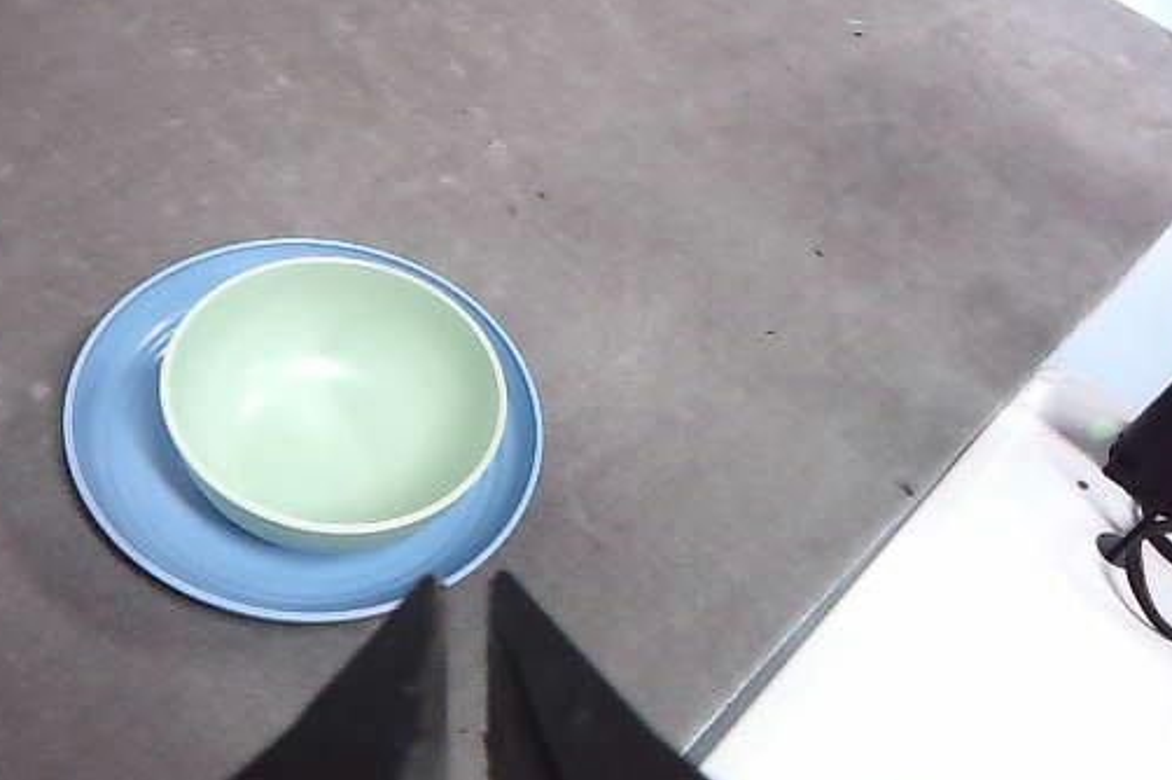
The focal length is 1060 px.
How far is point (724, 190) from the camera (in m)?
0.636
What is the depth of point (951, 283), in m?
0.618
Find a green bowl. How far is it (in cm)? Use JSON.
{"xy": [335, 395], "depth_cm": 47.8}
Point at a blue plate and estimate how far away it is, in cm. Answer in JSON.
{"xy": [141, 496], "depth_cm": 42.8}
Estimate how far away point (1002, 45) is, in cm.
81.4
